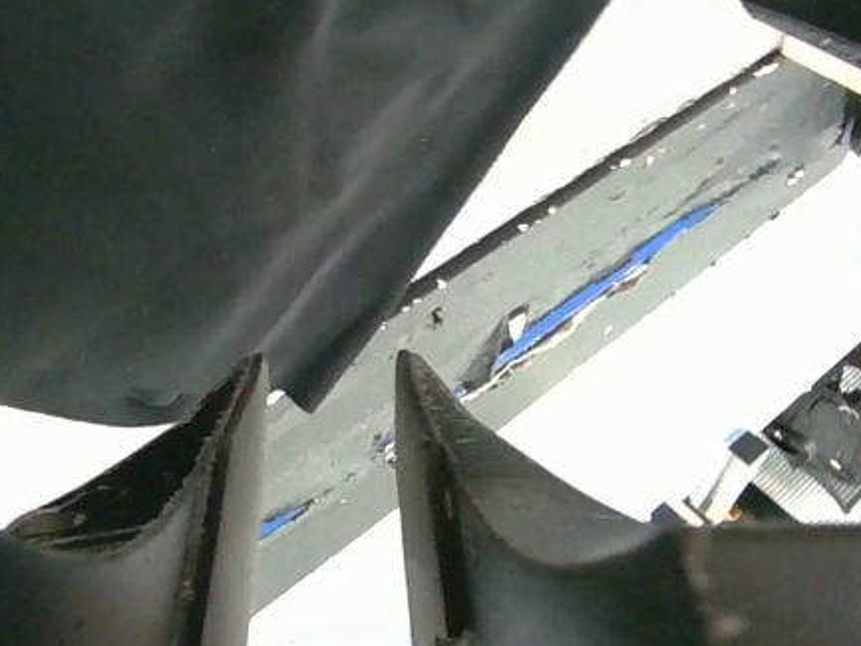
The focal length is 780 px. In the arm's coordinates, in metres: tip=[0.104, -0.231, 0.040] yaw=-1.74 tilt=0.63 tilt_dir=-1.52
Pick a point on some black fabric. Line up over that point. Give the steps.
Black fabric: at (98, 98)
Spot straight below the gripper: (239, 271)
Offset right in the picture ≈ -0.023 m
Offset up in the picture ≈ 0.053 m
Picture right, in the arm's axes = (cos(yaw), sin(yaw)) = (cos(-1.74), sin(-1.74)) = (-0.168, -0.986)
Picture up, in the arm's axes = (-sin(yaw), cos(yaw)) = (0.986, -0.168)
Move = offset right · picture right + offset up · picture up = -0.023 · (-0.168, -0.986) + 0.053 · (0.986, -0.168) = (0.056, 0.014) m
New position = tip + move = (0.104, -0.231) + (0.056, 0.014) = (0.160, -0.217) m
Distance to move = √(0.056² + 0.014²) = 0.058 m
Lined up already (within 0.02 m)? 0.058 ≥ 0.02, so no
